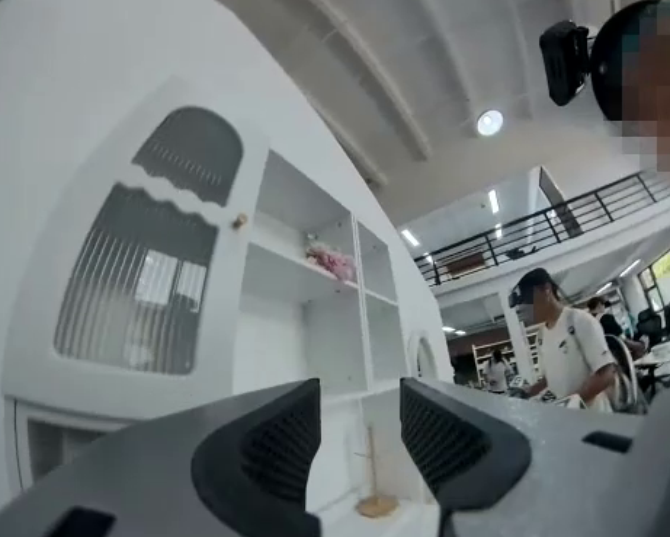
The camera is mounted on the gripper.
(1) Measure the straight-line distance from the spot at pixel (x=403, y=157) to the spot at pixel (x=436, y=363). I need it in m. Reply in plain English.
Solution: Measured point to point, the spot at pixel (x=403, y=157) and the spot at pixel (x=436, y=363) are 4.89 metres apart.
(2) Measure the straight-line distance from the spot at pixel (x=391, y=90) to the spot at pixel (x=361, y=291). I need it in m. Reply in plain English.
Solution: Measured point to point, the spot at pixel (x=391, y=90) and the spot at pixel (x=361, y=291) are 4.59 metres apart.
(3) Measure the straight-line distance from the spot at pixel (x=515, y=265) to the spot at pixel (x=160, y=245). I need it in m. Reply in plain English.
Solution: Measured point to point, the spot at pixel (x=515, y=265) and the spot at pixel (x=160, y=245) are 4.54 metres apart.
